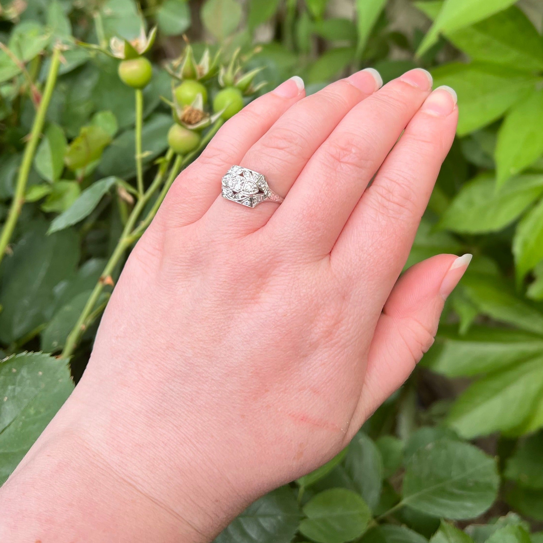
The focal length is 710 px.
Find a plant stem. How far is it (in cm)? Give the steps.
Location: (136, 233)
Edge pixels: (61, 355), (220, 119)
Apparent span = sqrt((220 - 61)**2 + (355 - 119)**2) = 285 px
True span ~ 10.5 cm
Distance = focal length * true span / apparent span = 710 * 10.5 / 285 = 26.2 cm
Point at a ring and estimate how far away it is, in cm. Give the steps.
Location: (247, 187)
Edge pixels: (222, 179), (282, 200)
Apparent span = sqrt((282 - 222)**2 + (200 - 179)**2) = 64 px
True span ~ 2.0 cm
Distance = focal length * true span / apparent span = 710 * 2.0 / 64 = 22.2 cm
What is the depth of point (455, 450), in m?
0.25
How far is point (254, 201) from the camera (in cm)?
22.4
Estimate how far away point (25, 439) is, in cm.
22.2
